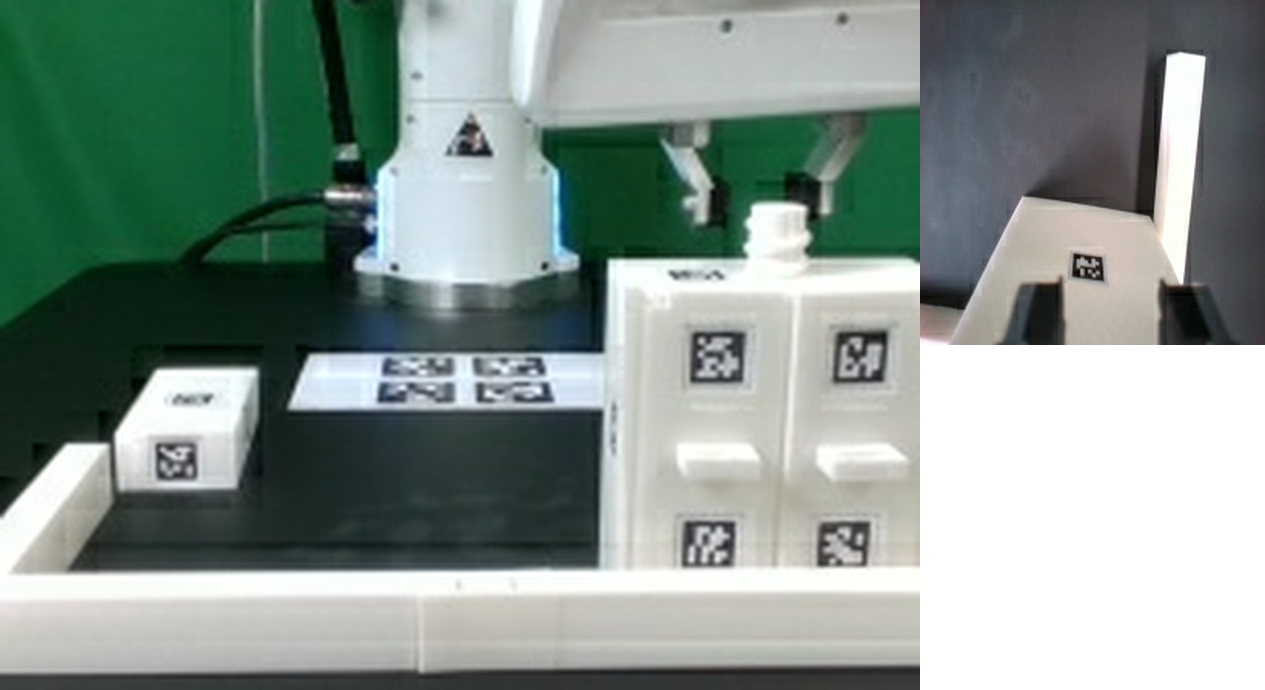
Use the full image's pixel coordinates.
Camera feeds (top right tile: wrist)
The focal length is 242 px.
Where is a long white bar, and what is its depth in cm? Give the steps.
Pixel: (1182, 139)
Opposite edges: (1158, 165), (1195, 169)
Apparent size = √((1195 − 1158)² + (169 − 165)²) = 37 px
True size ≈ 3.2 cm
Depth = focal length × true size / apparent size = 242 × 3.2 / 37 = 20.9 cm
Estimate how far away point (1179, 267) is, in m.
0.21
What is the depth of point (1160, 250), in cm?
18.7
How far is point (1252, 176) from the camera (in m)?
0.23
